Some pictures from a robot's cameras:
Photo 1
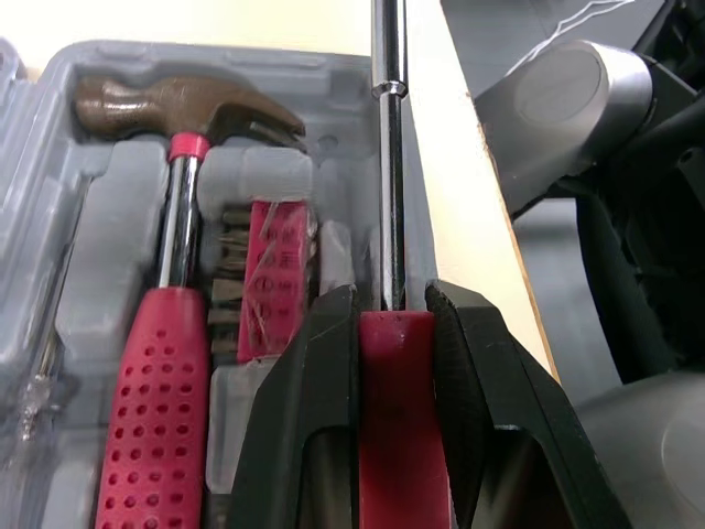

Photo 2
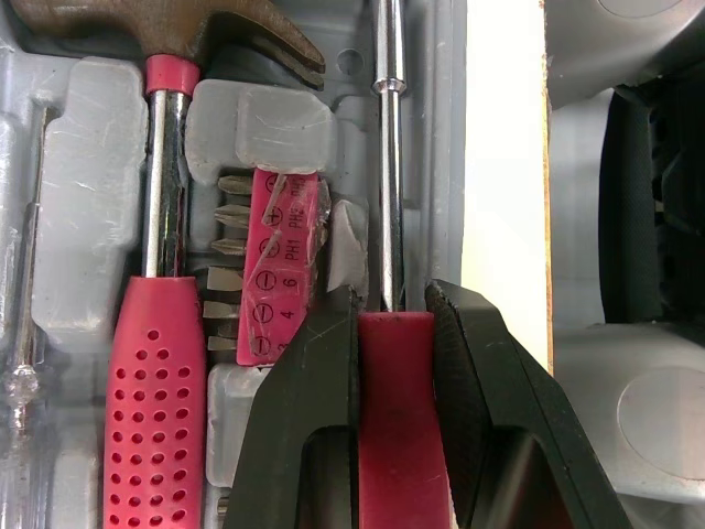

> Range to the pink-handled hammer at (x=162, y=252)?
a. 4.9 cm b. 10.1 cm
b.
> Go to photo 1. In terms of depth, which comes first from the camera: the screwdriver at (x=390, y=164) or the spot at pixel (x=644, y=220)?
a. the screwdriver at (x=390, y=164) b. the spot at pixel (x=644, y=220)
a.
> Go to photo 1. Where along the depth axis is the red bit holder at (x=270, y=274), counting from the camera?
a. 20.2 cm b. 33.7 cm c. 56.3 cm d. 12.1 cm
d.
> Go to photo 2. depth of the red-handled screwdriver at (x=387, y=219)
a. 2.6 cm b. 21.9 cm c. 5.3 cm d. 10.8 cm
d.
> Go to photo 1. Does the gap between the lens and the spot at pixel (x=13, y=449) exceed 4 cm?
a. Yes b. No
a.
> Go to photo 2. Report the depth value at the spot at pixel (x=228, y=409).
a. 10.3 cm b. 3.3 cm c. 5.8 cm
a.
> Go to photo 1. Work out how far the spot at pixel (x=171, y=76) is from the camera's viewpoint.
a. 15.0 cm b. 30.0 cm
a.
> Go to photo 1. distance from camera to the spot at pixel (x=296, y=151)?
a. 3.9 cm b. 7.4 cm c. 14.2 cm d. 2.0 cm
c.
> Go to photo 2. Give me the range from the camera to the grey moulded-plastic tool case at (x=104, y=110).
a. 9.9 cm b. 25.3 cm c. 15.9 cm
a.
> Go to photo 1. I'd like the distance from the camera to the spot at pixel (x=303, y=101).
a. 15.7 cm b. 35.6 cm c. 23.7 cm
a.
